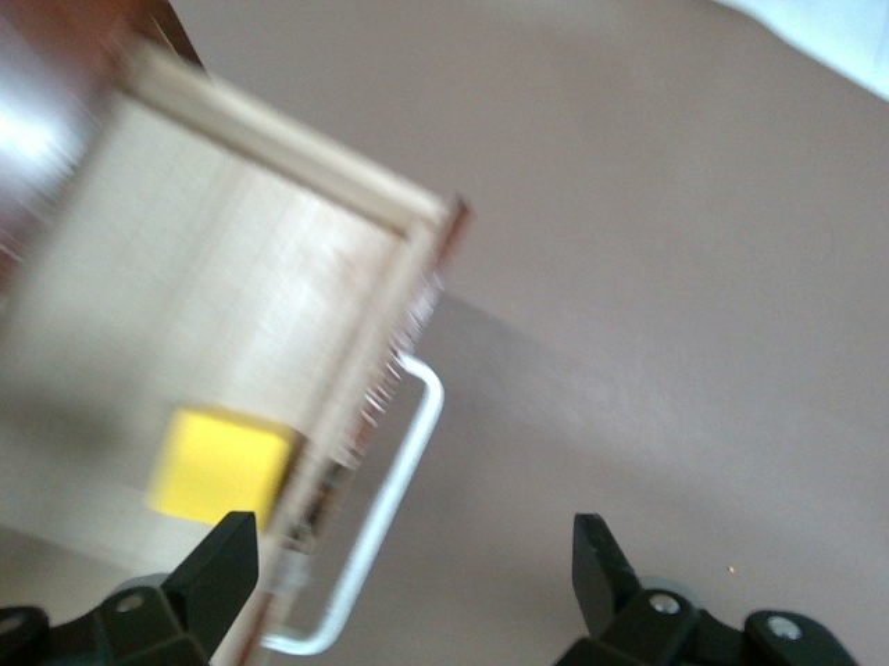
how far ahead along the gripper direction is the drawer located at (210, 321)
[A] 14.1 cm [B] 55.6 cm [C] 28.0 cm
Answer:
A
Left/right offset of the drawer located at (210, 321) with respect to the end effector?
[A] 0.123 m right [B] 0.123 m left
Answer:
B
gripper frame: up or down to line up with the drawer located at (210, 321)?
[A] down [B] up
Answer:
B
